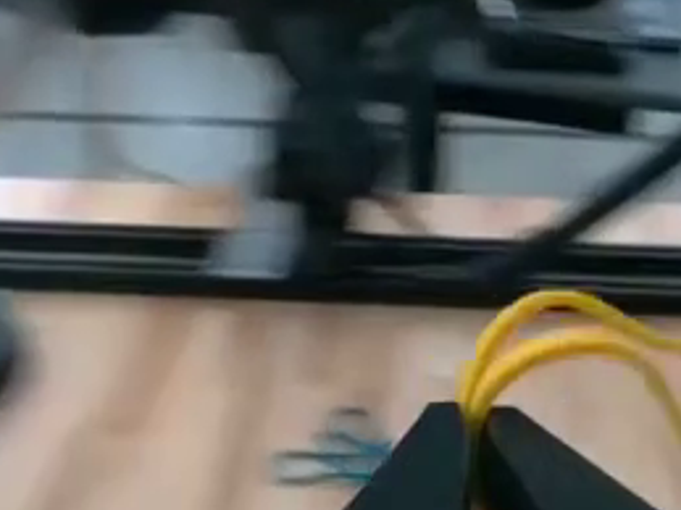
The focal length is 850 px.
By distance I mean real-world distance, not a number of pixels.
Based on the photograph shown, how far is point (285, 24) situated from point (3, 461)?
389 mm

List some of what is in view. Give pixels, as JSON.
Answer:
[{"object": "yellow rubber band", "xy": [571, 345]}]

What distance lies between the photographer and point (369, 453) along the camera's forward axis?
0.53m

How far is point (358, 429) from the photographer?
545mm

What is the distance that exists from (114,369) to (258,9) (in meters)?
0.40

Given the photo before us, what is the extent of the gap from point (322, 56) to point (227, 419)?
13.92 inches

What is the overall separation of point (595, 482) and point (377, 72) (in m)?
0.19

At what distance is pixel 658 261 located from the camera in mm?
672

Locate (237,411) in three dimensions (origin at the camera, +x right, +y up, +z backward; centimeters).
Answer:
(-6.6, -10.3, -56.2)

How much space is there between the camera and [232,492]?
50.5 centimetres

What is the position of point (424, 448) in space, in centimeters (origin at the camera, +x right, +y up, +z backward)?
(0.9, -2.1, -9.0)

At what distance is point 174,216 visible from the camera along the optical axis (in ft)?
2.53

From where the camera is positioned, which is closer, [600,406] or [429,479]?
[429,479]

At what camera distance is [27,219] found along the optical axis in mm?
743

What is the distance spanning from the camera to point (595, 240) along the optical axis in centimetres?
72.8

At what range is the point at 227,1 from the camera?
0.835 feet

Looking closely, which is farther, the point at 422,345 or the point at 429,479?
the point at 422,345
